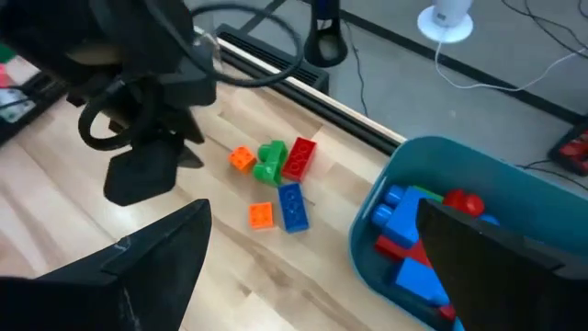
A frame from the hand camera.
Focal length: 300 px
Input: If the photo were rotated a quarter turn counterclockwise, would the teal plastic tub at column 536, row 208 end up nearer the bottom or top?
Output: top
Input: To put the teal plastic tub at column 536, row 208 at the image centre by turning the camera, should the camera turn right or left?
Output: right
